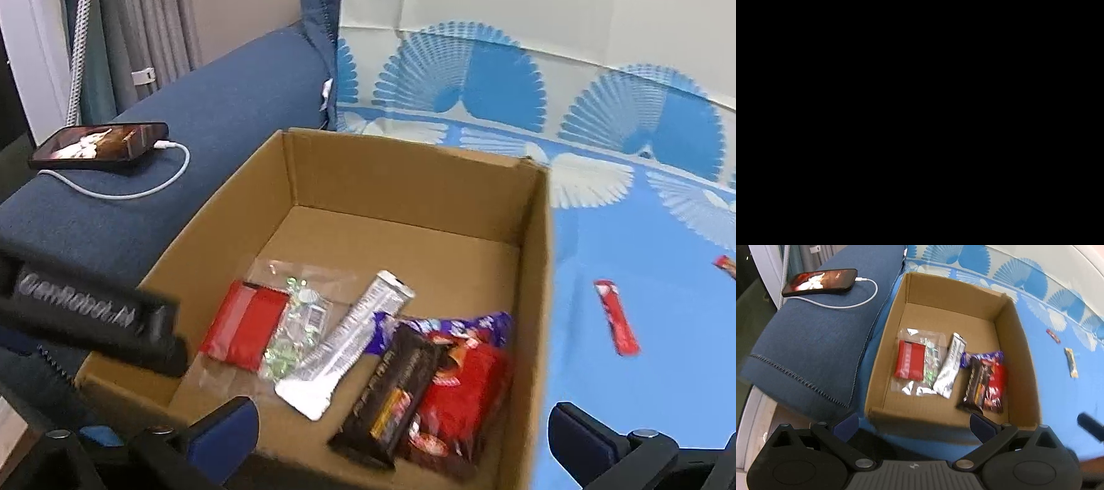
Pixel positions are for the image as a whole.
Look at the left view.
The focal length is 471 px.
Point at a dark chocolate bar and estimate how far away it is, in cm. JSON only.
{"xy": [393, 388], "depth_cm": 34.3}
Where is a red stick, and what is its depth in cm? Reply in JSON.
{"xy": [616, 316], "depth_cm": 46.5}
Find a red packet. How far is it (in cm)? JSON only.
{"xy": [243, 326], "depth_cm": 38.1}
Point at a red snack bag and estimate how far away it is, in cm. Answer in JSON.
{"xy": [462, 401], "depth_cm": 34.8}
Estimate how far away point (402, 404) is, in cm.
33.4
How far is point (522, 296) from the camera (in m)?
0.412
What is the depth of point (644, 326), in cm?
45.5
